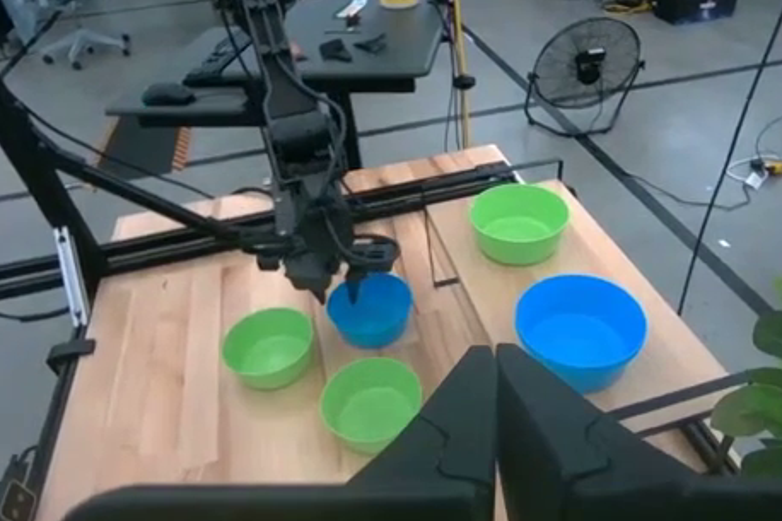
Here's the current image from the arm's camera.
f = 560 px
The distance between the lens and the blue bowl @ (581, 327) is 550 millimetres.
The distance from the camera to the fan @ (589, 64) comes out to 2828 millimetres.
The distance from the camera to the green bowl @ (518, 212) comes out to 703 millimetres.
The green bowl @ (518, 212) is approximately 111 millimetres in width.
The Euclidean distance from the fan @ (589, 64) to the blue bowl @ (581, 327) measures 2615 millimetres.
